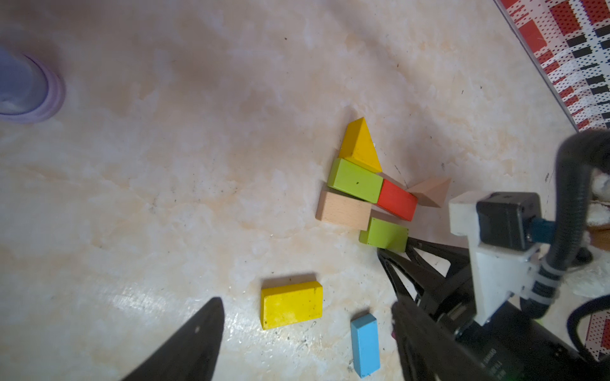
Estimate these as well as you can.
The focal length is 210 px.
**Identify the one nearer the gripper fingertips: the blue block located at (364, 345) or the yellow block located at (293, 304).**
the yellow block

